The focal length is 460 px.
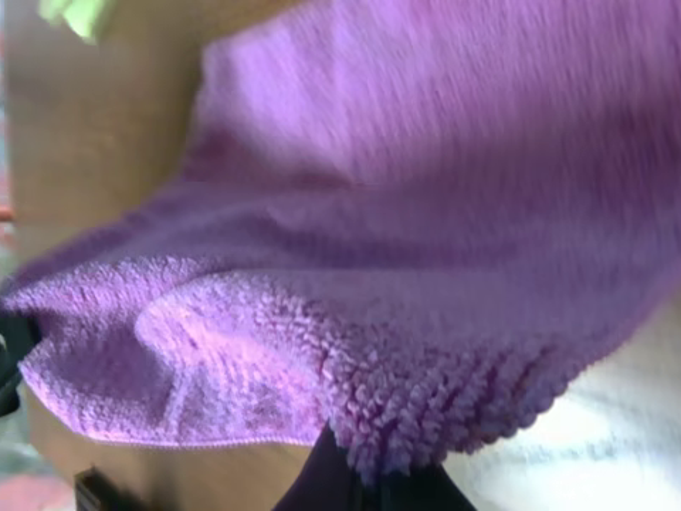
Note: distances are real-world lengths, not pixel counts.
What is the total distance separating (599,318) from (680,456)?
0.053m

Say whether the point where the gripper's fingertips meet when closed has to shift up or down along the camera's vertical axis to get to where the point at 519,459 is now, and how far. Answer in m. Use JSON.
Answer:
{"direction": "down", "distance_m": 0.049}

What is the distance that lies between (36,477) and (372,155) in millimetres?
1283

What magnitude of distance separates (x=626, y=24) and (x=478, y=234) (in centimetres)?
8.6

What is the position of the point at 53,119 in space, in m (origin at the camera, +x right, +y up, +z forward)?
(-0.382, 0.181, 0.628)

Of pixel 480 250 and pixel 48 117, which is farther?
pixel 48 117

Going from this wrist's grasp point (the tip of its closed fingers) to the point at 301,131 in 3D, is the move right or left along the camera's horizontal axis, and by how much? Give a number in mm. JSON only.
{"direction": "left", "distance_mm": 26}

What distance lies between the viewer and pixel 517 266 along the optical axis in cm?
16.7

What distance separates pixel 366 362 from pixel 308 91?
203mm

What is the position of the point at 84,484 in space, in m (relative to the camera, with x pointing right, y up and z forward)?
(-0.316, -0.284, 0.583)

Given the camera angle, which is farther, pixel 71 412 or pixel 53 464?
pixel 53 464

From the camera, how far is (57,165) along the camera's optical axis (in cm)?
62.4

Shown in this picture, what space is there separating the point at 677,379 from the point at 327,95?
0.200 meters

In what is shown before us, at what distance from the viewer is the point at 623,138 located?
0.493ft

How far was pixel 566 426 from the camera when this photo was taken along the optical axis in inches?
6.70

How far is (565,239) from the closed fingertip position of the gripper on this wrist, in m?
0.110

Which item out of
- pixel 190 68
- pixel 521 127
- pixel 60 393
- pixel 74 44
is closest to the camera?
pixel 521 127

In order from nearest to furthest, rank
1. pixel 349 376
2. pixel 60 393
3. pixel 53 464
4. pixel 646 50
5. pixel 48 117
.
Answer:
pixel 349 376, pixel 646 50, pixel 60 393, pixel 48 117, pixel 53 464

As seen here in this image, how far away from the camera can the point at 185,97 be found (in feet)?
1.195

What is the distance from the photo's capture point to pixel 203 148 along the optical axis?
33.6cm

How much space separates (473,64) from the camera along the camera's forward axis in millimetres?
188

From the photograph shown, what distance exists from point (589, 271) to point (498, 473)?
97 mm

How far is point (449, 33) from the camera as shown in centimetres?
19.4

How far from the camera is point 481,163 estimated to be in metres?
0.188

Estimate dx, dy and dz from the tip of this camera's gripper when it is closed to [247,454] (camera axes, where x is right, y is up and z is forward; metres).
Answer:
(-0.070, -0.108, 0.237)

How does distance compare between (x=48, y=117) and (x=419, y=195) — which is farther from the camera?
(x=48, y=117)

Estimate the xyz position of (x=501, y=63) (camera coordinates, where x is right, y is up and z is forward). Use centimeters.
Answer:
(6.4, 7.6, 17.8)
